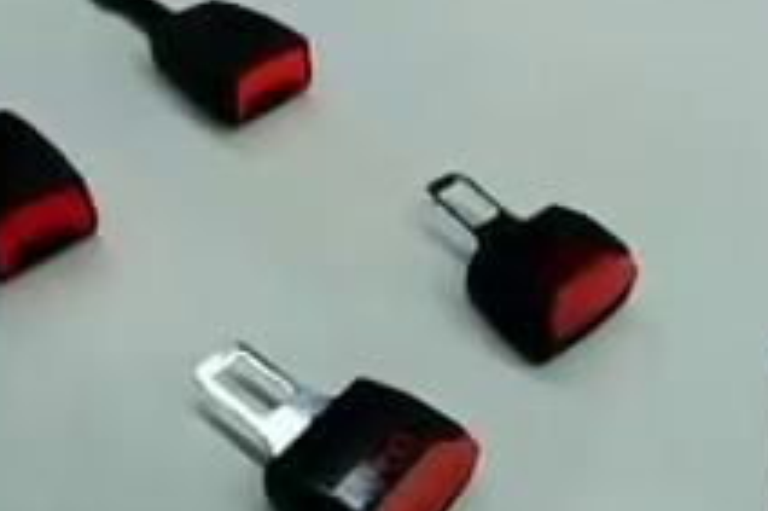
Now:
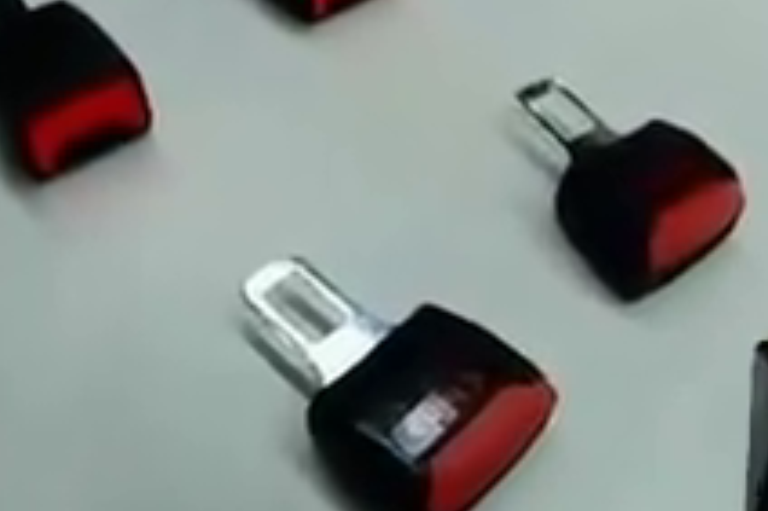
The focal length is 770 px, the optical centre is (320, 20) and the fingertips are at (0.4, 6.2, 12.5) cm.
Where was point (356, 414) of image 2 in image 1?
[307, 474]
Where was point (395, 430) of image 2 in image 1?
[342, 485]
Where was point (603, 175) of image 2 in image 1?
[507, 257]
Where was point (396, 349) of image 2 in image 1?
[336, 418]
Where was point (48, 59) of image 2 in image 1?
out of view
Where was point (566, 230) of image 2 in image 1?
[477, 306]
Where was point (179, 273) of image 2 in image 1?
[134, 361]
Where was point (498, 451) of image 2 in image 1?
[433, 498]
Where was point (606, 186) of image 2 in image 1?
[510, 267]
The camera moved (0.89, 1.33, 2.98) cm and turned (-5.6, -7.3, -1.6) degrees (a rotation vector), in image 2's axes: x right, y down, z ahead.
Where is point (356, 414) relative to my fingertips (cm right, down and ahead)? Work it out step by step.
Match in image 1: (307, 474)
Lens distortion: too large to triangulate
Estimated depth ≈ 17.1 cm
Right of the camera ≈ 0.9 cm
Down from the camera ≈ 9.7 cm
Offset = (right, down, depth) - fingertips = (0.9, 9.7, 17.1) - (0.4, 6.2, 12.5) = (0.5, 3.5, 4.6) cm
Between the fingers? no
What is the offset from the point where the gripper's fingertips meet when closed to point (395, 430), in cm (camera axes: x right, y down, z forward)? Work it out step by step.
Match in image 1: (342, 485)
Lens distortion: too large to triangulate
Estimated depth ≈ 16.5 cm
Right of the camera ≈ 1.8 cm
Down from the camera ≈ 9.8 cm
Offset = (right, down, depth) - fingertips = (1.8, 9.8, 16.5) - (0.4, 6.2, 12.5) = (1.4, 3.6, 4.0) cm
Between the fingers? no
